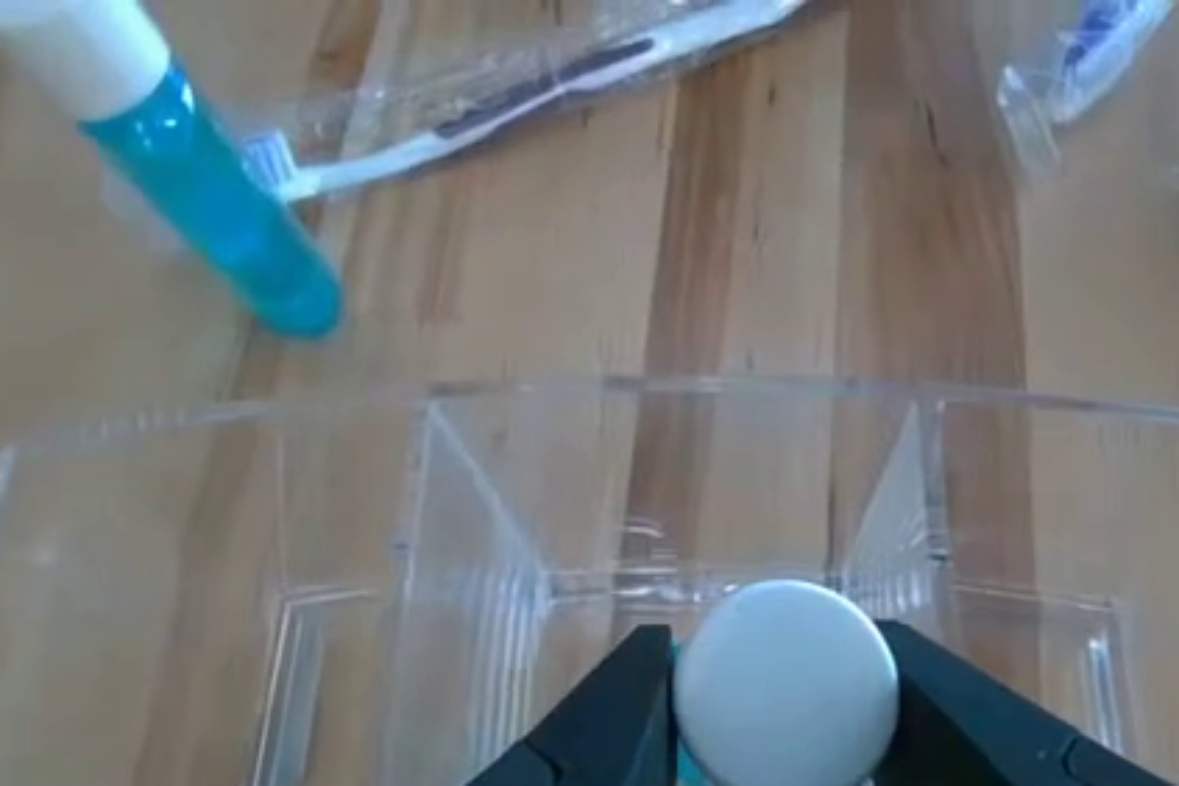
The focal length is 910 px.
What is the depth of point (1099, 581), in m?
0.18
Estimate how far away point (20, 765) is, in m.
0.17
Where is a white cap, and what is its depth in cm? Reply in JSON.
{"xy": [784, 687], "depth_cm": 8.4}
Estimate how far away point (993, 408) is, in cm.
19.2
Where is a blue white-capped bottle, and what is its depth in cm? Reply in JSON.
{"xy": [85, 43], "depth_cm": 14.0}
